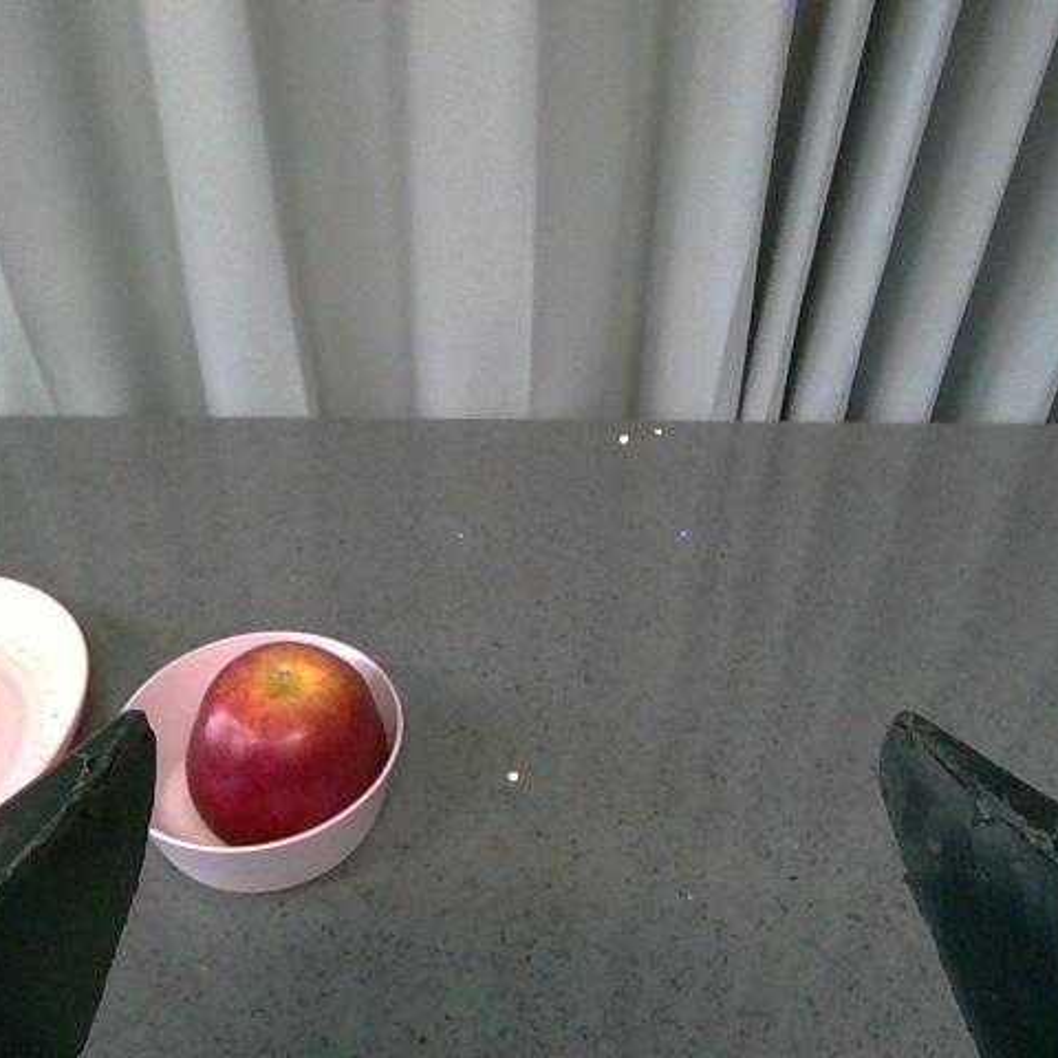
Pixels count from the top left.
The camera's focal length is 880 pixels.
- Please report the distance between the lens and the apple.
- 335 mm.
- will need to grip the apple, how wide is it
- 81 mm.
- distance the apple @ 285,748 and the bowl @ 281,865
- 46 mm.
